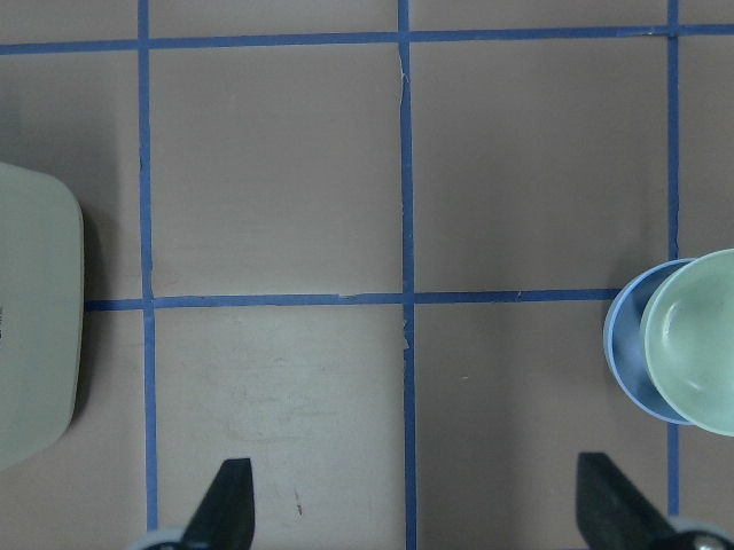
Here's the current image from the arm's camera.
[request] Give the depth of the green bowl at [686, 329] relative to the camera. Give it in mm. Roughly is fine.
[reply] 475 millimetres
[request] Tell me the sideways distance I'd have to cover to line up with the green bowl. Give it in mm. Roughly is fine.
[reply] 268 millimetres right
